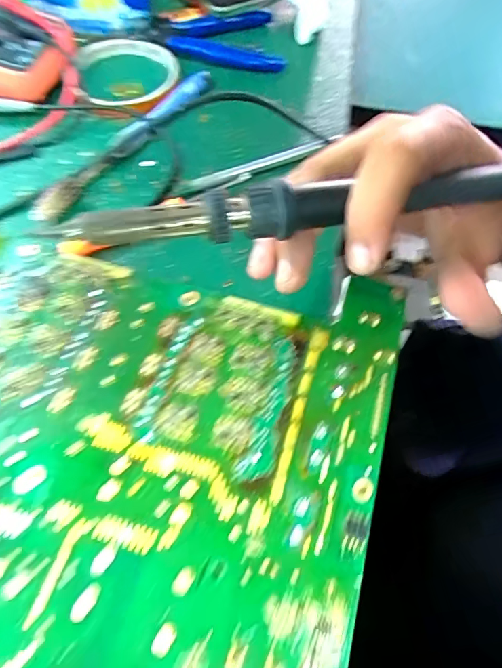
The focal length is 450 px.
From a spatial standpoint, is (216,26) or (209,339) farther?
(216,26)

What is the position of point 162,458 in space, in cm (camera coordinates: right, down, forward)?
(-3.5, 5.0, 18.1)

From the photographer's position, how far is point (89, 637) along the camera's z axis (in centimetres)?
15.1

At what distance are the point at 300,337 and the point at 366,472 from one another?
6.6cm

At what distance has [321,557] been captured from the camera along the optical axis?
165mm

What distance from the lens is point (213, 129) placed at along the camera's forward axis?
1.069 feet

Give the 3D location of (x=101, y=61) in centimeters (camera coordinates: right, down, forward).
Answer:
(-12.2, -22.3, 36.9)

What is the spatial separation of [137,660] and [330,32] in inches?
17.98

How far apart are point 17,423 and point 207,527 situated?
90mm

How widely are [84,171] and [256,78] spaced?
165 mm

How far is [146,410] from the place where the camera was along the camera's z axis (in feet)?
0.63

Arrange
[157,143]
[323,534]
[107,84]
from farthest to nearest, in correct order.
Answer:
[107,84] > [157,143] > [323,534]

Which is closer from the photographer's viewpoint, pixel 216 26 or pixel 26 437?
pixel 26 437

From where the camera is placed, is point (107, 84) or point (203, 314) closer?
point (203, 314)

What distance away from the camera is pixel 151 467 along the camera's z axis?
0.18 m

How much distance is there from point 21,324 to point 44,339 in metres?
0.01

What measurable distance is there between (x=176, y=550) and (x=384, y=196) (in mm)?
146

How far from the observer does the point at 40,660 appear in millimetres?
148

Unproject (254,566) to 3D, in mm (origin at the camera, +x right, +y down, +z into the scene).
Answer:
(1, 84, 163)

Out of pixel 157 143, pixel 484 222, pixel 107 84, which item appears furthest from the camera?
pixel 107 84

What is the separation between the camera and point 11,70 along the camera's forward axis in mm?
317

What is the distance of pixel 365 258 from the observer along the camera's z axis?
166mm

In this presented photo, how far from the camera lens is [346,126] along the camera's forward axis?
0.37 metres
